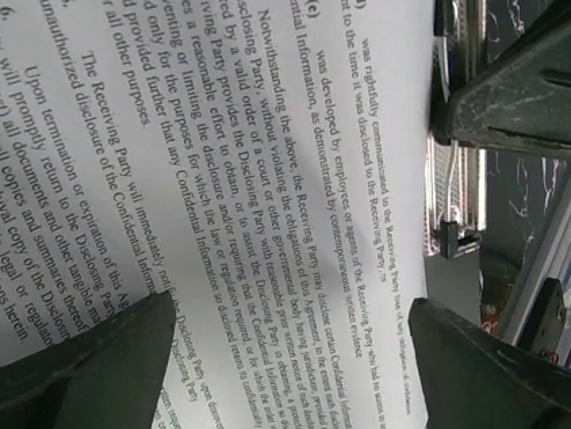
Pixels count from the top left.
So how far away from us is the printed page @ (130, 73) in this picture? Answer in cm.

~13.2 cm

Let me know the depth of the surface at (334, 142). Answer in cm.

~16.0 cm

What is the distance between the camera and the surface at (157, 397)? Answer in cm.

~14.5 cm

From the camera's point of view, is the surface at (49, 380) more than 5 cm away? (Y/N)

Y

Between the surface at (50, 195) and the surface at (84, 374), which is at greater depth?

The surface at (50, 195)

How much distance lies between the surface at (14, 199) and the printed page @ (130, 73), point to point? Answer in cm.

~4.1 cm

